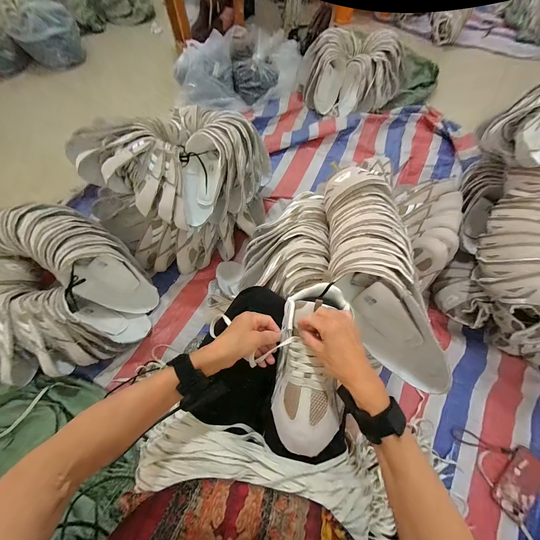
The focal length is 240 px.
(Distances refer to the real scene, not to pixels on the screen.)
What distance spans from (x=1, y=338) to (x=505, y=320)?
4.065ft

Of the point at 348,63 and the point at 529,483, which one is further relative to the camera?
the point at 348,63

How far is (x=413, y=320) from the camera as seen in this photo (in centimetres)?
41.9

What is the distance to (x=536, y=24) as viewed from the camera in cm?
122.6

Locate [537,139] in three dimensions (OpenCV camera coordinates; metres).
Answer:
(0.704, -0.343, 0.628)

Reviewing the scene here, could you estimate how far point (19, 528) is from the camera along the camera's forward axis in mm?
199

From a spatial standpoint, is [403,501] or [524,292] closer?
[403,501]

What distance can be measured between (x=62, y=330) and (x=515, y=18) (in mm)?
2525

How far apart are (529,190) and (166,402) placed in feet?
2.919

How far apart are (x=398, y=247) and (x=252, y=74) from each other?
1.063 meters

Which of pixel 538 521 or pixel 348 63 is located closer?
pixel 538 521

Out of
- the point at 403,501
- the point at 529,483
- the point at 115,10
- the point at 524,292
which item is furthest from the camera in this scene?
the point at 115,10

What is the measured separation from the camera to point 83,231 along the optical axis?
0.637 m

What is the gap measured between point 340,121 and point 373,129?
0.475ft

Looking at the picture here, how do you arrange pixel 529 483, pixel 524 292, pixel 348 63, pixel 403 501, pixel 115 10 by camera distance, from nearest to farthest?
pixel 403 501 → pixel 524 292 → pixel 529 483 → pixel 348 63 → pixel 115 10

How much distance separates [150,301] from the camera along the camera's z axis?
2.399 ft

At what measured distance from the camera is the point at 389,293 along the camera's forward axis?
445 mm

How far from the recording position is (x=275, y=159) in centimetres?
97.3

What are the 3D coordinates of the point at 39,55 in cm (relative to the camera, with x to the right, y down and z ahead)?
(-104.1, -96.9, 107.7)

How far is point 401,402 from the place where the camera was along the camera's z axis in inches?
26.10

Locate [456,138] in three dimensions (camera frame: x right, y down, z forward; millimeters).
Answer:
(765, -541, 977)

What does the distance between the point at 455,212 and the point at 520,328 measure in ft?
1.069

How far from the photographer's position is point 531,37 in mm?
1250
